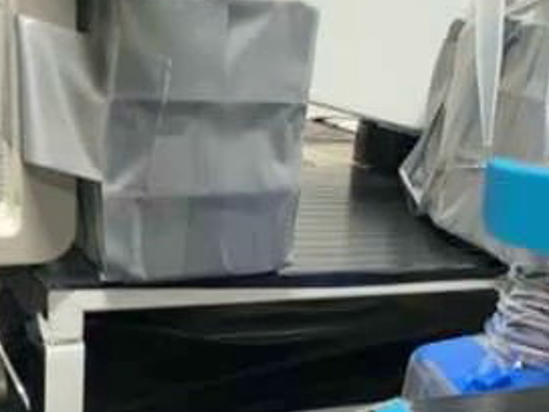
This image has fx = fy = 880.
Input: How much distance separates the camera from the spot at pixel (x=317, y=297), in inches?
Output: Somewhere near 15.5 inches.
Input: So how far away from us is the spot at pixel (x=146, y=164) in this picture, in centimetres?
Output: Roughly 34.2 centimetres from the viewpoint.
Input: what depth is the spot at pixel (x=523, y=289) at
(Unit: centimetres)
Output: Somewhere near 32.5 centimetres.
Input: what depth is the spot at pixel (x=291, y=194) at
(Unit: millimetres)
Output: The depth is 370 millimetres.
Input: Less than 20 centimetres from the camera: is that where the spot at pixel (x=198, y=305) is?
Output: Nope
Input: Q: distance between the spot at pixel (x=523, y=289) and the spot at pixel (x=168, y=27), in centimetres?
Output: The distance is about 16.3 centimetres.
